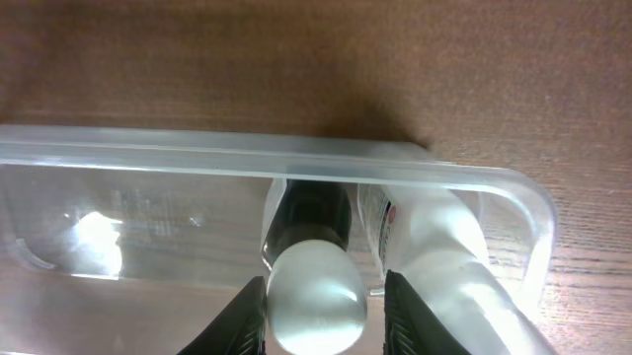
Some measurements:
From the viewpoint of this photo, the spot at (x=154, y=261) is 23.4 cm away.
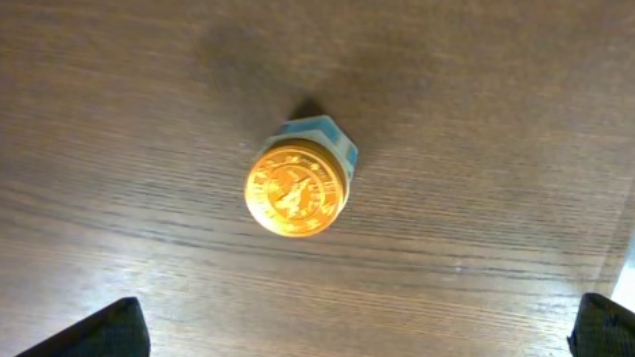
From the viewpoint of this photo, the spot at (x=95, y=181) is 24.9 cm away.
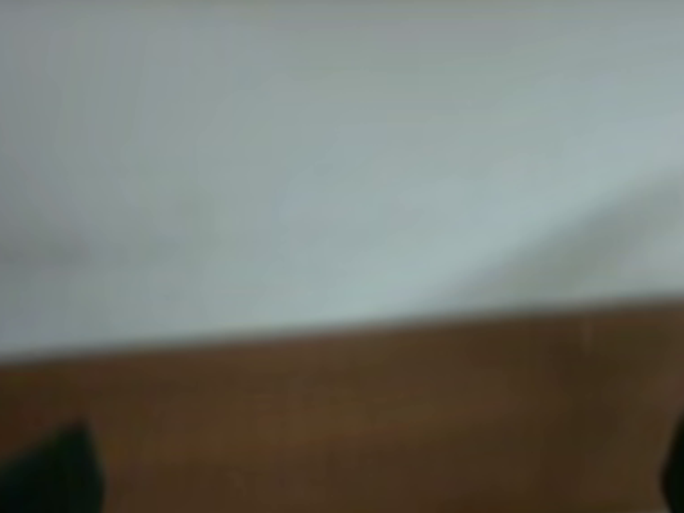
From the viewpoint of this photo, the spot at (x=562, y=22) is 49.8 cm away.
